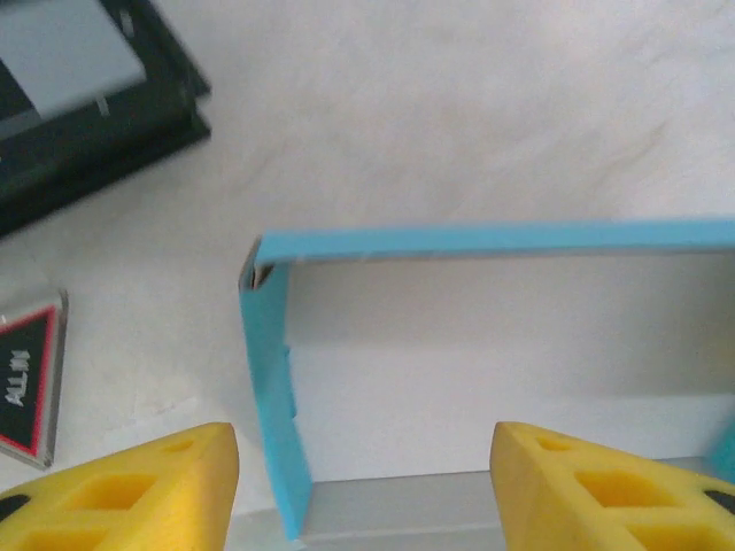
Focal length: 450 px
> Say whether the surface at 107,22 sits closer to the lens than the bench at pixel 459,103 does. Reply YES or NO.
YES.
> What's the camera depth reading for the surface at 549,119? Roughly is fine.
29 cm.
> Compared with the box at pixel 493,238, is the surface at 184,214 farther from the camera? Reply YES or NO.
YES.
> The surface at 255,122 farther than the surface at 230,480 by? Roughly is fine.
14 cm.
